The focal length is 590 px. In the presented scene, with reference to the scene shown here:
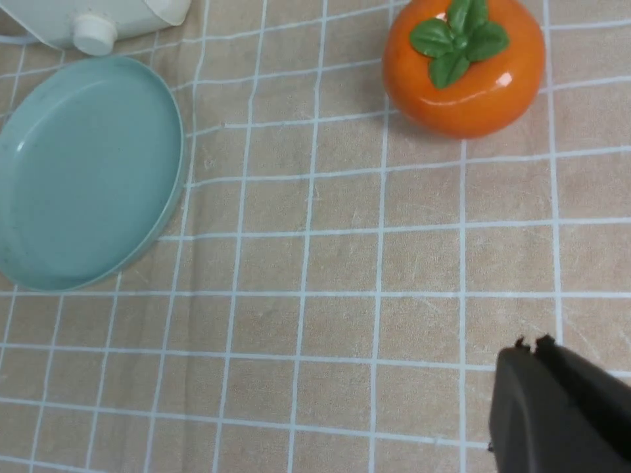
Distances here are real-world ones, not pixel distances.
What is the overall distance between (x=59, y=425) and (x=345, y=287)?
0.733ft

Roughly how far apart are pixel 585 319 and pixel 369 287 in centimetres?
11.5

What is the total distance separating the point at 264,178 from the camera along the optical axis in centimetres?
40.3

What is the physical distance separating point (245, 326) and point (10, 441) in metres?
0.20

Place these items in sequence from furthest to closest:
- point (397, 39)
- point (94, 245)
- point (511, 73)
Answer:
1. point (94, 245)
2. point (397, 39)
3. point (511, 73)

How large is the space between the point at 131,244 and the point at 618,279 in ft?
1.01

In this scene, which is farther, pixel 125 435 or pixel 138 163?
pixel 138 163

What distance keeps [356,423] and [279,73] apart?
24.3cm

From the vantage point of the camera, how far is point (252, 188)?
0.40 meters

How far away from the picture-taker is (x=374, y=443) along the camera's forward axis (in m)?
0.33

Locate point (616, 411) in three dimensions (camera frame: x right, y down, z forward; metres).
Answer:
(0.043, 0.025, 0.087)

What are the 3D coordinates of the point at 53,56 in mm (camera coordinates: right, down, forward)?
(-229, -158, 521)

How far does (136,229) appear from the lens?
1.402 feet

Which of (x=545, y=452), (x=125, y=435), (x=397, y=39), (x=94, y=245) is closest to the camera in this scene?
(x=545, y=452)

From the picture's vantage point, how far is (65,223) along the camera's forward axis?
455 millimetres

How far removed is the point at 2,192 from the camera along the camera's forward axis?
48.3 centimetres

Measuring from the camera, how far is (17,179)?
48.7 centimetres

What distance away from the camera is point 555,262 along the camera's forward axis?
1.049 ft

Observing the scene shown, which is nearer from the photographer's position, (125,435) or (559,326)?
(559,326)

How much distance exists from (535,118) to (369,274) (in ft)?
0.43

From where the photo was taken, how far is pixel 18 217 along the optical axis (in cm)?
47.6

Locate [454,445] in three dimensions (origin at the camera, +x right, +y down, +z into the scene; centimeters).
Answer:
(7.2, 10.8, 31.1)

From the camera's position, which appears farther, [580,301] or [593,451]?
[580,301]
